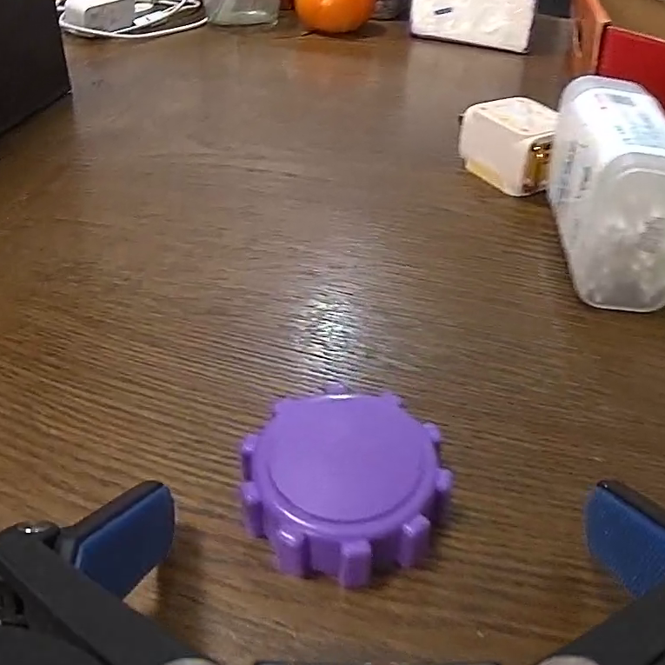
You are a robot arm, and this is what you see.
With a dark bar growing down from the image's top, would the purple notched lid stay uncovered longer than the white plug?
yes
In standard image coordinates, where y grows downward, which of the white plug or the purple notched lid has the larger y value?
the purple notched lid
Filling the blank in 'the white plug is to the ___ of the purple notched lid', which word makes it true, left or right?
left
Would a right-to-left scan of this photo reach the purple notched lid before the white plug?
yes
